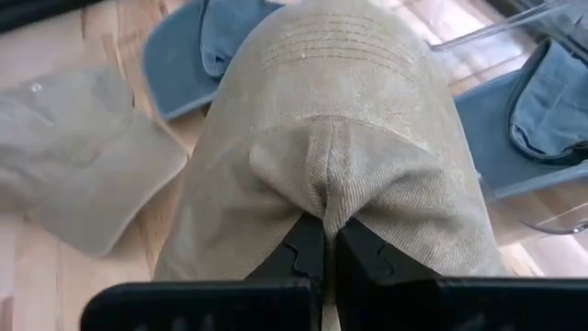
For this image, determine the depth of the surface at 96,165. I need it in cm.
27.6 centimetres
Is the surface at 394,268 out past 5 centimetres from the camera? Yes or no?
yes
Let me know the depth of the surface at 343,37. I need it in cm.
12.1 centimetres
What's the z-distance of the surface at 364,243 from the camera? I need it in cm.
7.5 centimetres
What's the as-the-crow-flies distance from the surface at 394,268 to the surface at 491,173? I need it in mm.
258 millimetres
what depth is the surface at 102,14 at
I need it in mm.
468 millimetres
